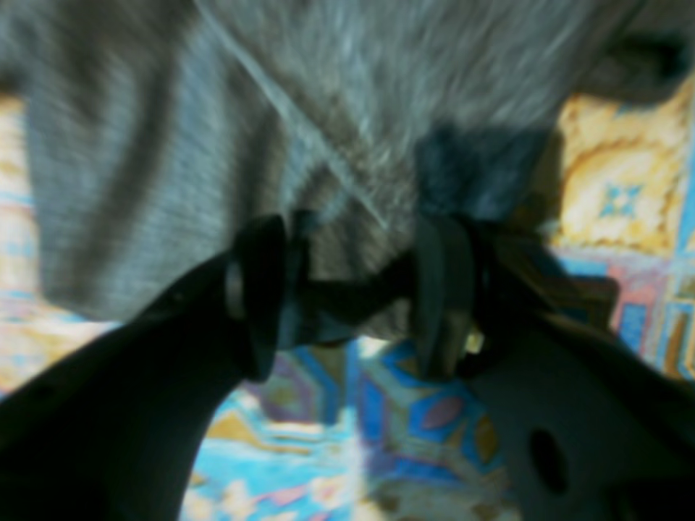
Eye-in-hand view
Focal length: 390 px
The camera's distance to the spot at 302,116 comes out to 121 millimetres.
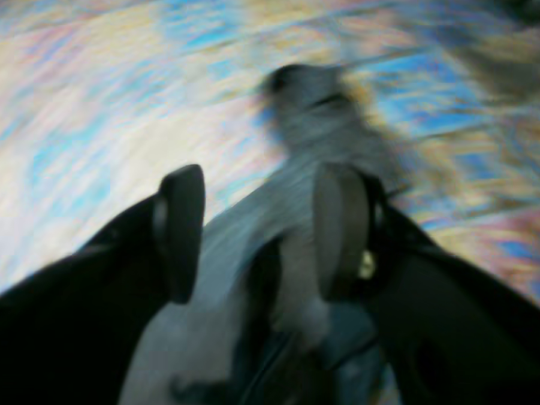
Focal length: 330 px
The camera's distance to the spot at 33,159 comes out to 312 millimetres.
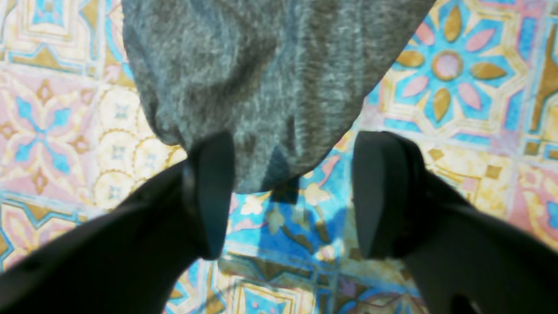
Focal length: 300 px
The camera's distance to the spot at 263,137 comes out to 178 millimetres.
